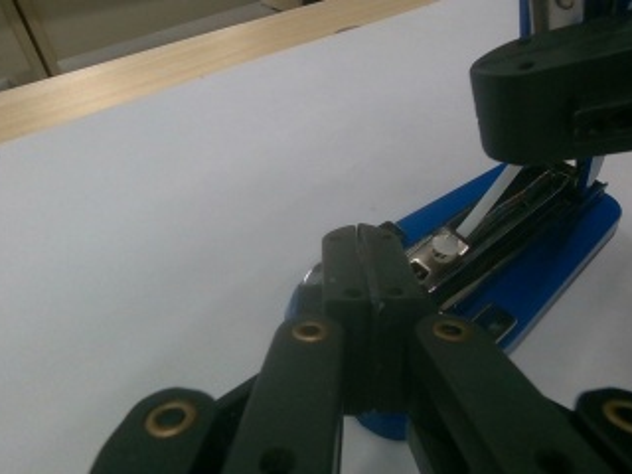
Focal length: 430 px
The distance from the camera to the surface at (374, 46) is 280 mm.
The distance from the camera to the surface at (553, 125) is 85 mm.
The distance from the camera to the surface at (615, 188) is 188 mm.
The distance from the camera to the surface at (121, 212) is 171 mm.
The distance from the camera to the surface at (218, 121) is 216 mm.
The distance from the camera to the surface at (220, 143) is 204 mm.
